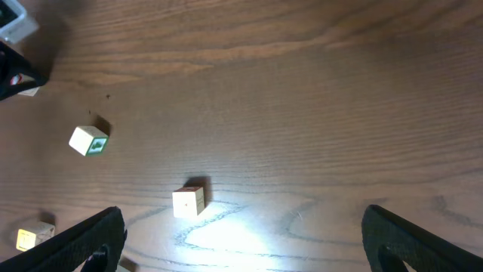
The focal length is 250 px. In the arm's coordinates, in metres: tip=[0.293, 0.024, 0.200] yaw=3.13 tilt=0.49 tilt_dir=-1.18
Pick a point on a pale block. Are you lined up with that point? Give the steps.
Pale block: pixel (34, 234)
Spot straight below the gripper: (274, 166)
Error right in the picture ≈ -0.334 m
Error up in the picture ≈ -0.105 m
Picture right, in the arm's axes = (cos(yaw), sin(yaw)) = (cos(3.13), sin(3.13)) = (-1.000, 0.012)
Picture up, in the arm's axes = (-sin(yaw), cos(yaw)) = (-0.012, -1.000)
Move = error right * picture right + error up * picture up = -0.334 * (-1.000, 0.012) + (-0.105) * (-0.012, -1.000) = (0.335, 0.101) m
New position = tip + move = (0.293, 0.024) + (0.335, 0.101) = (0.628, 0.125) m
Distance to move = sqrt(0.335^2 + 0.101^2) = 0.350 m
Lined up (within 0.02 m)? 0.350 >= 0.02, so no
